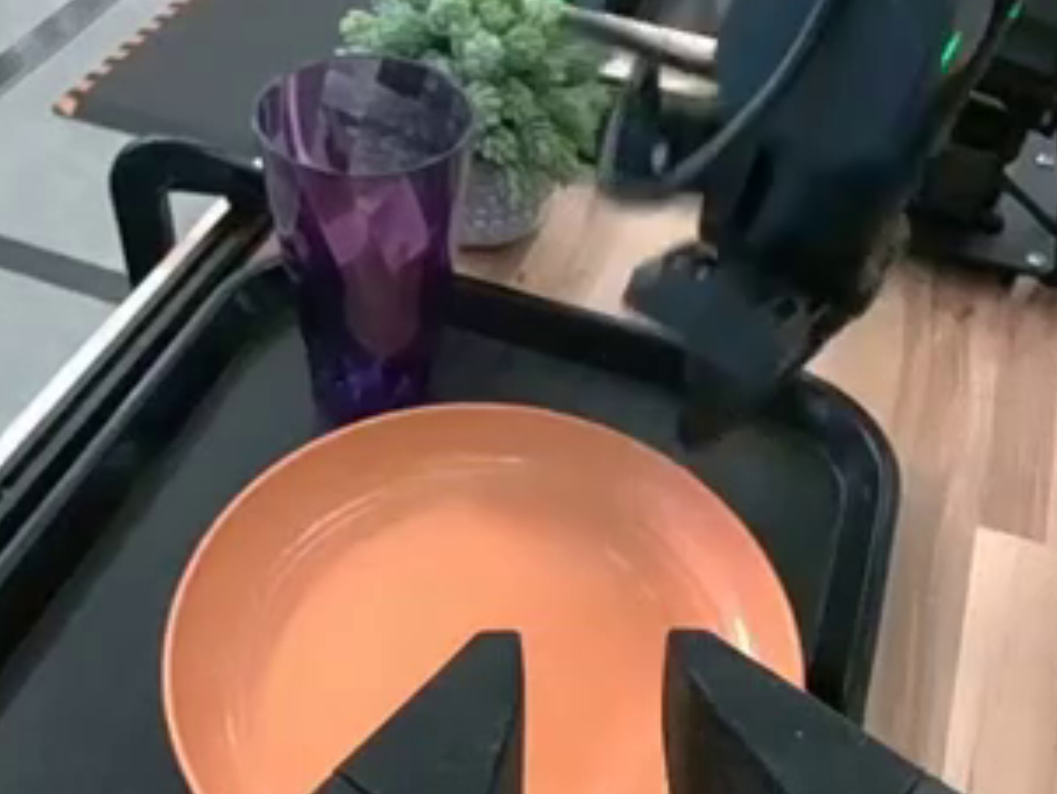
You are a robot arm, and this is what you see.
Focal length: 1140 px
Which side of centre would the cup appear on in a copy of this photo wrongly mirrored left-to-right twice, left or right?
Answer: left
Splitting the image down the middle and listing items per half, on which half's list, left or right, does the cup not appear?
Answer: right
